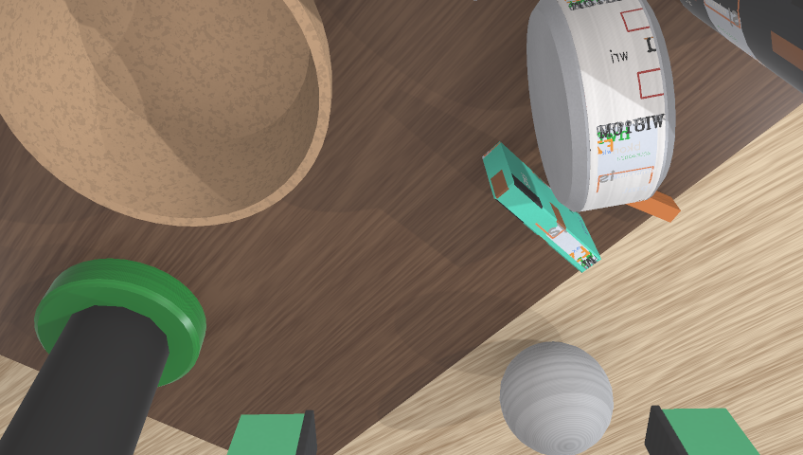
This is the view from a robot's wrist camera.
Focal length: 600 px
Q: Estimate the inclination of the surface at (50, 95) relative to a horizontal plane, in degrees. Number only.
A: 82
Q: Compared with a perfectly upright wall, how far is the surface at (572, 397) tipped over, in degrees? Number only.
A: 40
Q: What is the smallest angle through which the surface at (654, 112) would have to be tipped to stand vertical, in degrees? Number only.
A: 74
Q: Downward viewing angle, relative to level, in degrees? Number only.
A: 54
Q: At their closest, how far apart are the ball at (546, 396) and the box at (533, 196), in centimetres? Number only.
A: 7.1
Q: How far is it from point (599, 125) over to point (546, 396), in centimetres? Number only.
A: 18.7
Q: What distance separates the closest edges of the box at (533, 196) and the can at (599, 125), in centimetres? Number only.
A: 1.0
